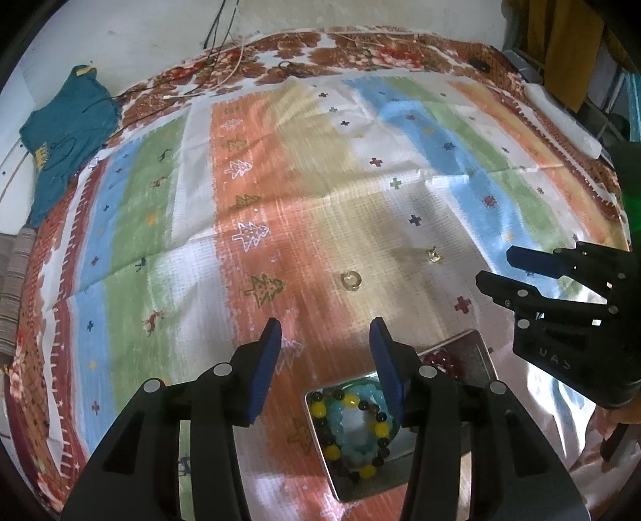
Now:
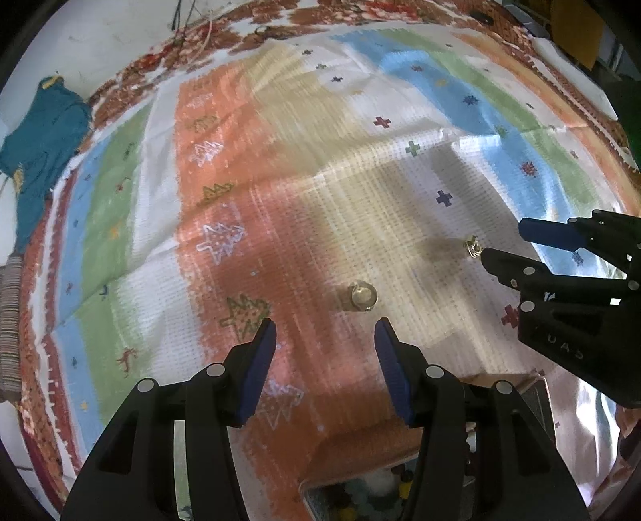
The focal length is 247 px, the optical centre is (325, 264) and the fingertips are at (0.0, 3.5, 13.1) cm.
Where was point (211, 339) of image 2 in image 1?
[236, 303]
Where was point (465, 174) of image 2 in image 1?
[433, 204]
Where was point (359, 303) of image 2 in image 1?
[348, 285]
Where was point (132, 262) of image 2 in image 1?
[170, 243]
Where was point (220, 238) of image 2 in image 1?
[250, 233]
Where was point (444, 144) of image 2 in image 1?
[420, 181]
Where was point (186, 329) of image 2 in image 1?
[216, 296]
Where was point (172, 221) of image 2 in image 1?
[208, 217]
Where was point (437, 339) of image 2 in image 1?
[403, 315]
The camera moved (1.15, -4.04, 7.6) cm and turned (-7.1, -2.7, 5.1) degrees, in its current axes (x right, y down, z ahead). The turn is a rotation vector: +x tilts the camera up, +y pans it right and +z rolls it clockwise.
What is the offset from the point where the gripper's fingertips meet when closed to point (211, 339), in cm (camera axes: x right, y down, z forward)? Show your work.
Match in image 1: (236, 303)
Lens distortion: too large to triangulate
Estimated depth ≈ 17.1 cm
Right of the camera ≈ -8.8 cm
Down from the camera ≈ 5.8 cm
Offset = (right, down, depth) − fingertips = (-8.8, 5.8, 17.1) − (0.0, 3.5, 13.1) = (-8.8, 2.3, 4.0) cm
Between the fingers? no
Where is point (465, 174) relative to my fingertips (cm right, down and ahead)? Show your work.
Match in image 1: (433, 204)
Lens distortion: too large to triangulate
Estimated depth ≈ 19.4 cm
Right of the camera ≈ 13.2 cm
Down from the camera ≈ -8.4 cm
Offset = (right, down, depth) − fingertips = (13.2, -8.4, 19.4) − (0.0, 3.5, 13.1) = (13.2, -11.9, 6.3) cm
Between the fingers? no
